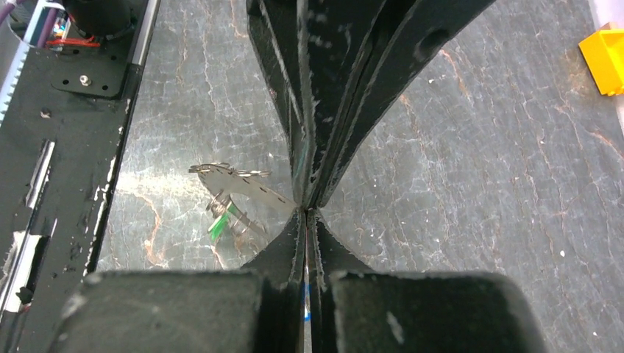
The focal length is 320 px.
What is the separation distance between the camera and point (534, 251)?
1.331ft

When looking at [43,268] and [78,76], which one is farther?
[78,76]

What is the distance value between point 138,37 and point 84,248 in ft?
0.830

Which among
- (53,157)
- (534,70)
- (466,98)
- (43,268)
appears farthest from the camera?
(534,70)

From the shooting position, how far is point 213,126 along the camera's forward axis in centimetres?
37.4

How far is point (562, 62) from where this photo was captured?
0.511 m

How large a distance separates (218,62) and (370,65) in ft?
1.185

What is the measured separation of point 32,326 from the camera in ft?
0.947

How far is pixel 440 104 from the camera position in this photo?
1.456ft

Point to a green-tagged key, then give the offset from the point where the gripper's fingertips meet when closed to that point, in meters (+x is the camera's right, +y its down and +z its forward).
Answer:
(219, 222), offset (-0.096, 0.031, 0.190)

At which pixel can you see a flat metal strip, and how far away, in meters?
(250, 189), 0.355 meters

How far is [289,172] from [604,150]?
0.480 metres

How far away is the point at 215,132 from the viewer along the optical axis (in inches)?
14.69

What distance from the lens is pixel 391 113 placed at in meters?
0.424

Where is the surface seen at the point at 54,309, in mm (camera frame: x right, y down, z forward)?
(-240, 123, 295)

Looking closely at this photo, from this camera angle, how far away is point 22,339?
0.934 feet

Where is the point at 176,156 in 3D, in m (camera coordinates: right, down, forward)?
(-0.150, -0.024, 0.357)

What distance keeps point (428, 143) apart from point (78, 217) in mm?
415

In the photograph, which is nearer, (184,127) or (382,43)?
(382,43)
